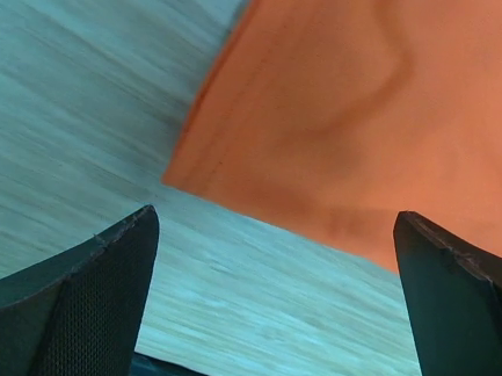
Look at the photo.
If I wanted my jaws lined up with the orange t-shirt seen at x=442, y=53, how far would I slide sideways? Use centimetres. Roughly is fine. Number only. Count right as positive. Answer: 6
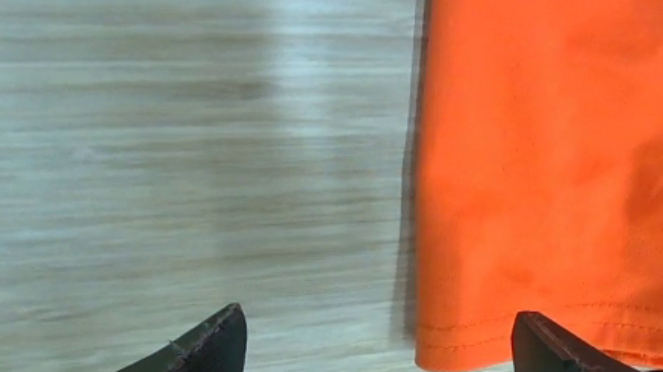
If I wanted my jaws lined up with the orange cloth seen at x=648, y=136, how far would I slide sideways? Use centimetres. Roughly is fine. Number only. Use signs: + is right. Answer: 9
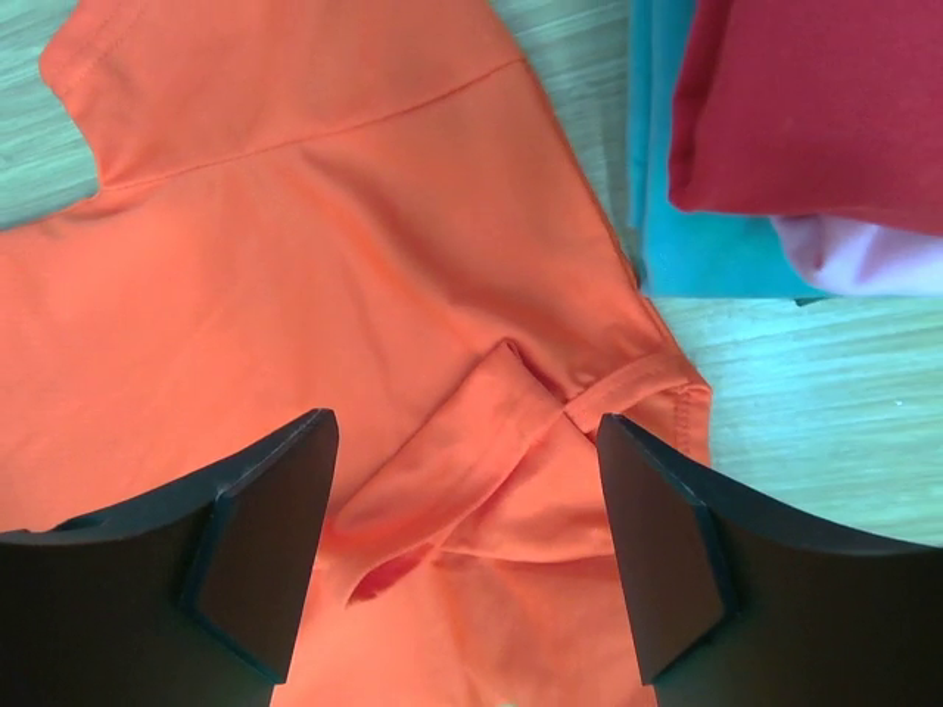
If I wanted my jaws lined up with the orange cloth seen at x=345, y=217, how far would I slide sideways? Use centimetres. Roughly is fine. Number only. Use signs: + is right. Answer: -5
